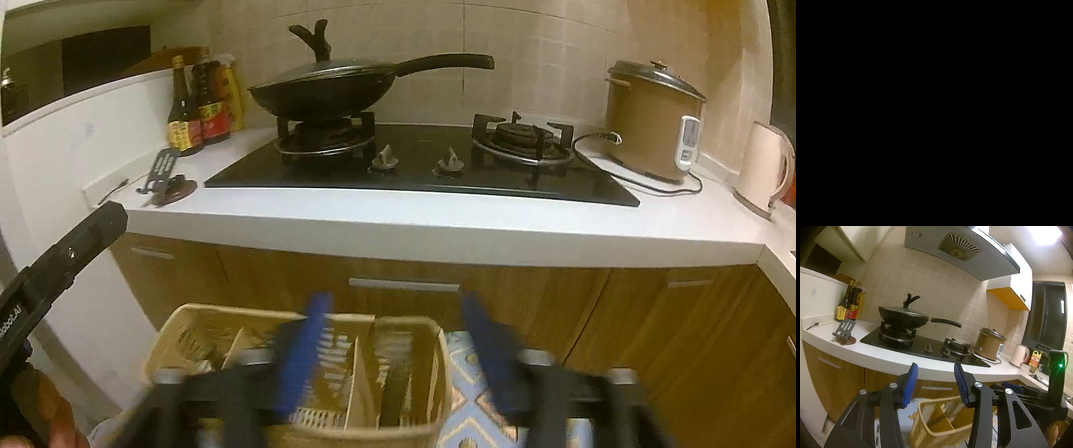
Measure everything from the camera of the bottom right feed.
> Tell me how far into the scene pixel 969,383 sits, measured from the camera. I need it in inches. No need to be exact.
Roughly 3 inches
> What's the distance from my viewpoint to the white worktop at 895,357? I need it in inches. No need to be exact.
Roughly 14 inches
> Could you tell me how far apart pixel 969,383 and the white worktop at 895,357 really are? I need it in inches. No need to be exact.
Roughly 13 inches
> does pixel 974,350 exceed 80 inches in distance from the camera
No
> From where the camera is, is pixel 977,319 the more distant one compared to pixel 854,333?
Yes
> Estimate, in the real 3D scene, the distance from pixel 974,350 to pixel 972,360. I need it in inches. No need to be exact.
Roughly 12 inches
